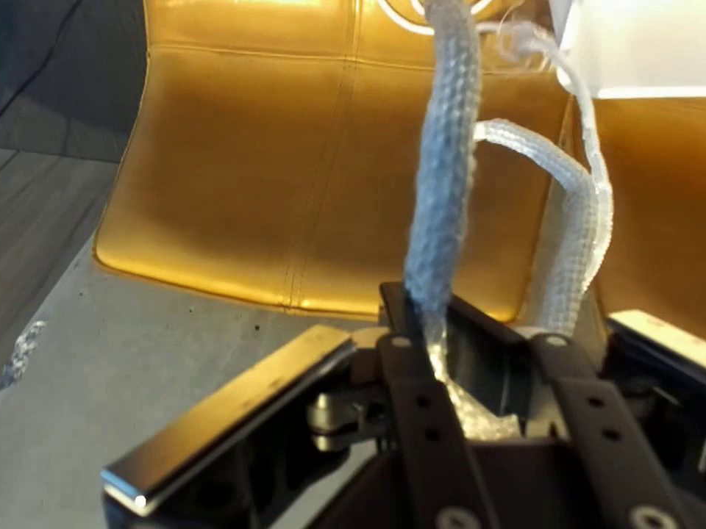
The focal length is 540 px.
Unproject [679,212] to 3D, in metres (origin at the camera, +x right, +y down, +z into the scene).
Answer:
(0.273, -0.044, 0.466)

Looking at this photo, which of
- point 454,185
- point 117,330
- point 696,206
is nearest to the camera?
point 454,185

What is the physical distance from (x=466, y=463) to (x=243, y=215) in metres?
0.399

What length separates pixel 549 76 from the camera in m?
0.492

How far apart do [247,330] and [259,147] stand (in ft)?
0.604

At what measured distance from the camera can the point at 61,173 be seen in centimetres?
167.2

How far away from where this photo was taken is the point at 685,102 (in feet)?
1.681

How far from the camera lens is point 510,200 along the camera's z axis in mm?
440

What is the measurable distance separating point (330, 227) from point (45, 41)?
1.424 metres

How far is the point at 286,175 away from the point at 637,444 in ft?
1.375

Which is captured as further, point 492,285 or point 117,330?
point 117,330

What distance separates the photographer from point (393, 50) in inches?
20.58

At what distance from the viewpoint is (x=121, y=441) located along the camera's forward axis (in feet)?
1.525

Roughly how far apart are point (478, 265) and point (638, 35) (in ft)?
0.596

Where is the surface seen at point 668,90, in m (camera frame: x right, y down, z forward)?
(0.198, -0.110, 0.349)

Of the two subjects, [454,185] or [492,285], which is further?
[492,285]

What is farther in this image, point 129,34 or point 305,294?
point 129,34

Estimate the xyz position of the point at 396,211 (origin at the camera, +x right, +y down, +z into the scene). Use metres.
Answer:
(0.036, -0.044, 0.450)

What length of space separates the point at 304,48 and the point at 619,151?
31.1cm

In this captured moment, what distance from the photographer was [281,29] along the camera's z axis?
529 mm

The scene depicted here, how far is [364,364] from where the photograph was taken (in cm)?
12.7

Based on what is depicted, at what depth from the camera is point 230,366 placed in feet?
1.694

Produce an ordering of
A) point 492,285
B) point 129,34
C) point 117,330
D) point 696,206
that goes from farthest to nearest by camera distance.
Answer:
point 129,34, point 117,330, point 696,206, point 492,285
